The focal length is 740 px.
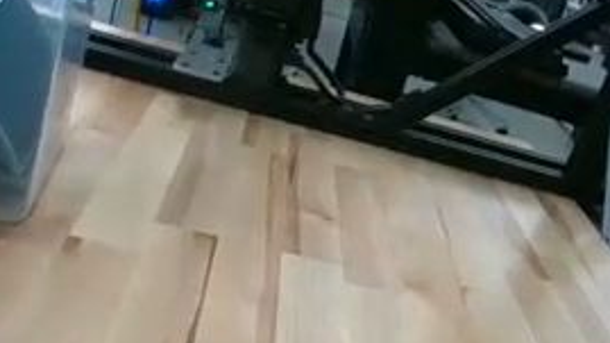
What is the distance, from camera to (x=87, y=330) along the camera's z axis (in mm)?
352

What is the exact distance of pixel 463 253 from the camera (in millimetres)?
554

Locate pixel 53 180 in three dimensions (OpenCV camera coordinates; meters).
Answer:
(-0.162, 0.007, 0.481)

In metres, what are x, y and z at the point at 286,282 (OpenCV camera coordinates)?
(-0.011, 0.069, 0.446)

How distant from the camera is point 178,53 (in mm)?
743

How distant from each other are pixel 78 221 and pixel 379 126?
36.5 centimetres

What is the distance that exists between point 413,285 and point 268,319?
4.91 inches

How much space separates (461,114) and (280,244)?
0.394 m

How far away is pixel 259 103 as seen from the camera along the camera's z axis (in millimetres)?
727

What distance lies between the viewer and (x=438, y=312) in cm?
45.8

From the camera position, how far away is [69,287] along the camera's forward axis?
1.241 ft

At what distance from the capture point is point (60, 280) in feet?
1.248

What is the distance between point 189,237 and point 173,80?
11.38 inches

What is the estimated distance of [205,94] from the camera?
71.6 centimetres

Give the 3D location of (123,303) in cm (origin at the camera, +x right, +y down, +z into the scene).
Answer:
(-9.4, 6.9, 38.0)

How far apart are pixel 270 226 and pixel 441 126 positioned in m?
0.326

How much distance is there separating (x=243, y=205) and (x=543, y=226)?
0.935 ft

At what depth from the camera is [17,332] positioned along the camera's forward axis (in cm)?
33.3
